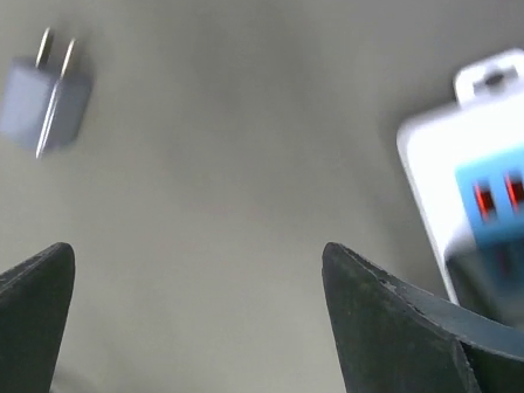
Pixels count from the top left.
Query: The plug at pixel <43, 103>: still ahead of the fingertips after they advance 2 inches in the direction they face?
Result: yes
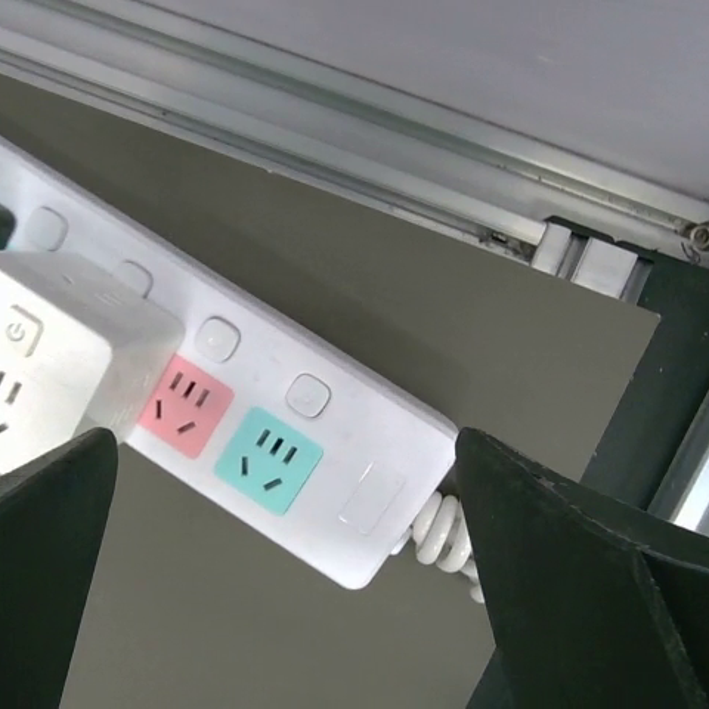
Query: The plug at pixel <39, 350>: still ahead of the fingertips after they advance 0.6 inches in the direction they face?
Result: yes
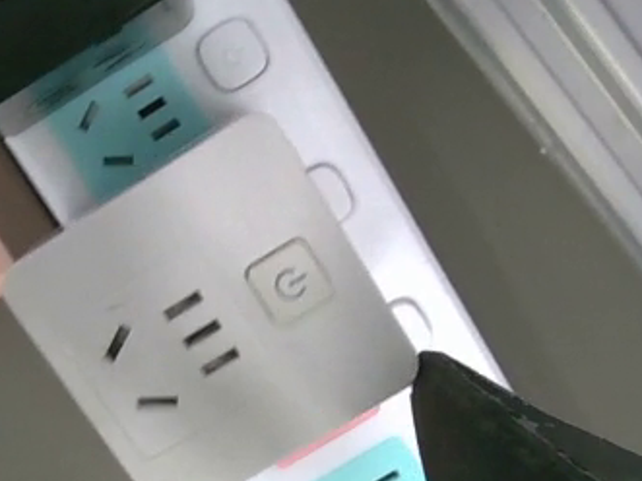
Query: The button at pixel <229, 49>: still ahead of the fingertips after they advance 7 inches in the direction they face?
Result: no
